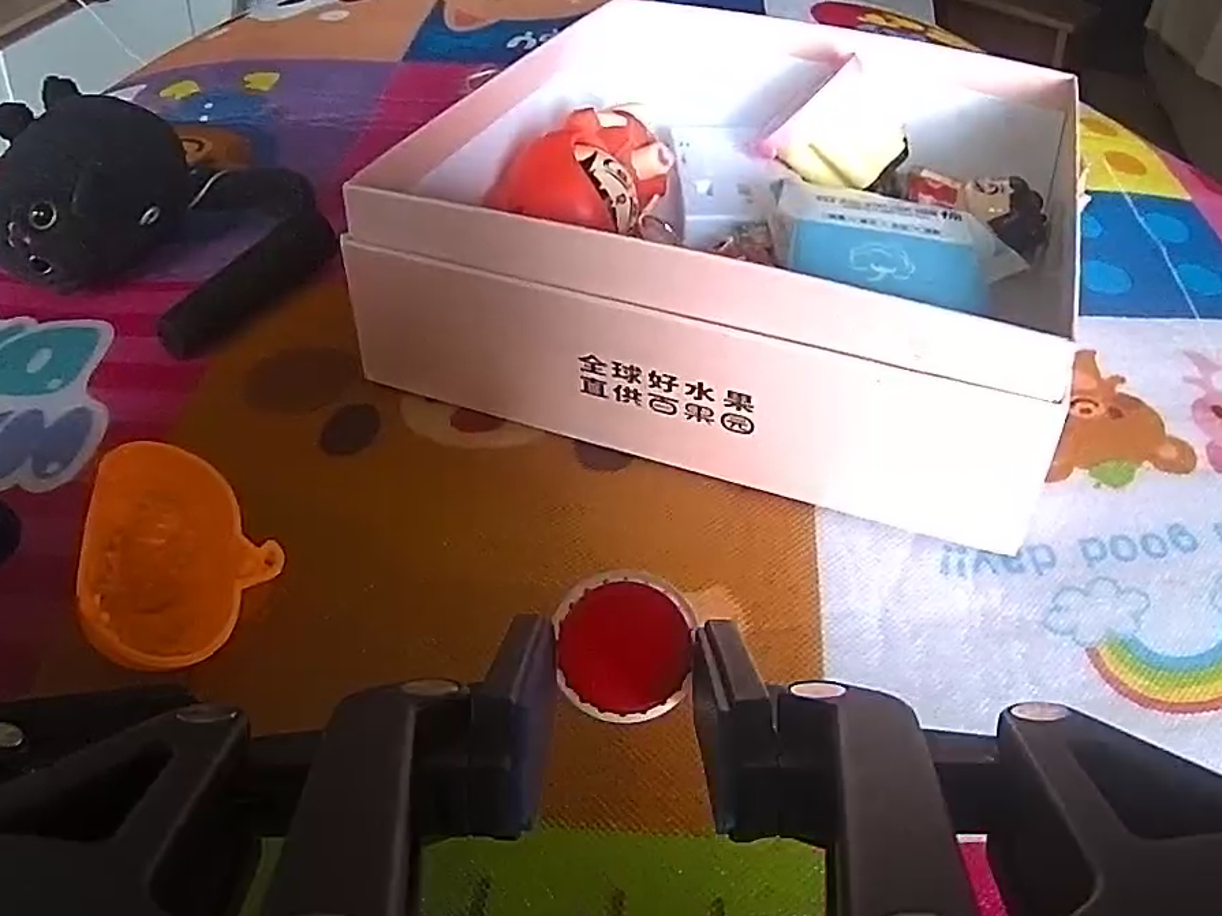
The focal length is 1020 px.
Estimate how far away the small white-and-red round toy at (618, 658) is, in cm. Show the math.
True size ≈ 2.0 cm
Endpoints: (606, 722), (635, 573)
Apparent size = √((635 − 606)² + (722 − 573)²) = 152 px
Depth = focal length × true size ÷ apparent size = 1020 × 2.0 ÷ 152 = 13.4 cm
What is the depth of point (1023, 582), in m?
0.245
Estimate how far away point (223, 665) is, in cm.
22.6
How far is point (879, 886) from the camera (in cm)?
6.3
